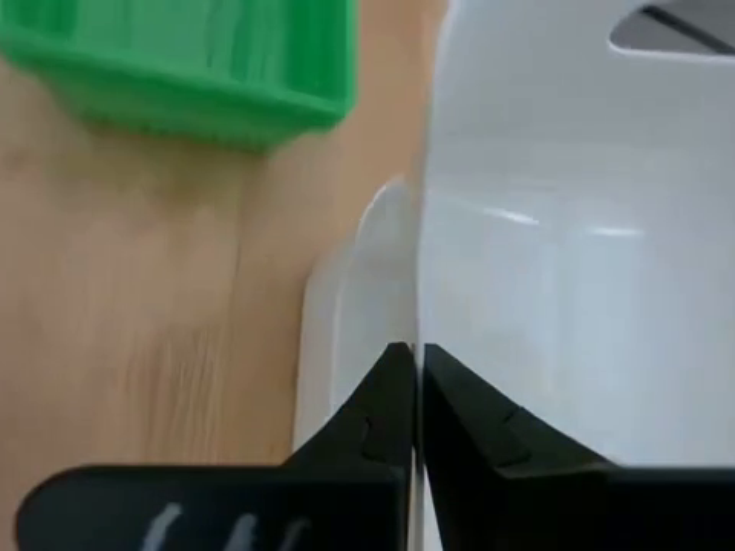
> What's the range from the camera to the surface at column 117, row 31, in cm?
approximately 20.2 centimeters
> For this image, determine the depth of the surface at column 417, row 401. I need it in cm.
approximately 8.7 centimeters
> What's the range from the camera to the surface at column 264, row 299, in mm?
approximately 212 millimeters
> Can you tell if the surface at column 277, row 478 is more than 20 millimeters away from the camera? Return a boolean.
true
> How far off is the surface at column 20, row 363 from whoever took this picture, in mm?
approximately 171 millimeters
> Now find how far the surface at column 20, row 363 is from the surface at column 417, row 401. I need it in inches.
approximately 6.1 inches
